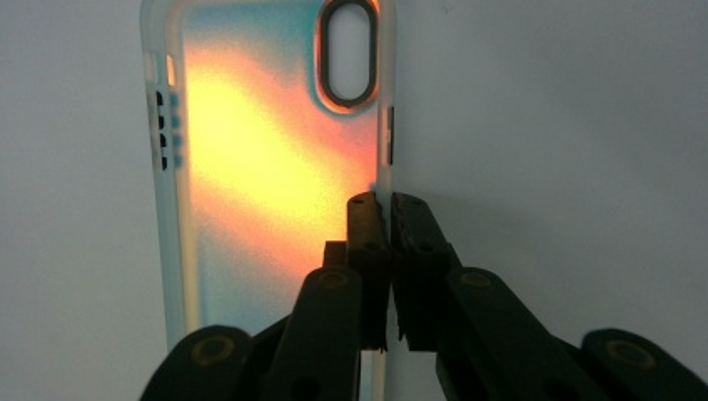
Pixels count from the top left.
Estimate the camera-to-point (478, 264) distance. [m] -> 0.106 metres.
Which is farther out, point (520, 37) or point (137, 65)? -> Point (137, 65).
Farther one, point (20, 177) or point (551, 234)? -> Point (20, 177).
